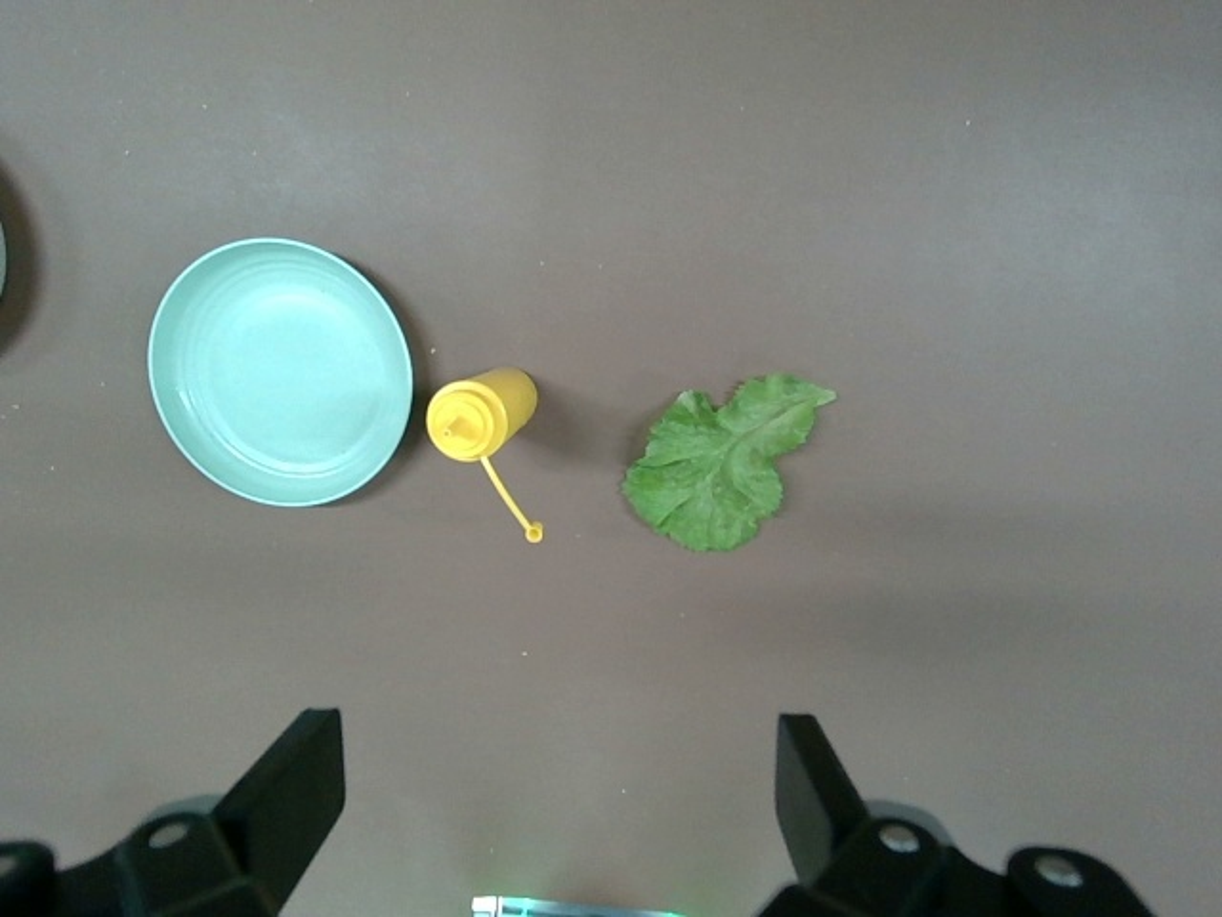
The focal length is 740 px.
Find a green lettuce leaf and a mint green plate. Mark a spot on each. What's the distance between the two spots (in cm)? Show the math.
Green lettuce leaf: pixel (728, 463), depth ≈ 55.7 cm
Mint green plate: pixel (279, 371), depth ≈ 56.3 cm
Offset across the image ≈ 34.9 cm
Depth offset = 56.3 − 55.7 = 0.6 cm
Distance = √(offset across the image² + depth offset²) = √(34.9² + 0.6²) = 34.9 cm
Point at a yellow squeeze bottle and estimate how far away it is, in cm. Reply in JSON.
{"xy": [478, 419], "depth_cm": 41.6}
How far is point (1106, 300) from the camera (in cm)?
53.6
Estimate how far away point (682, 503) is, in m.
0.569
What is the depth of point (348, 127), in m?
0.530
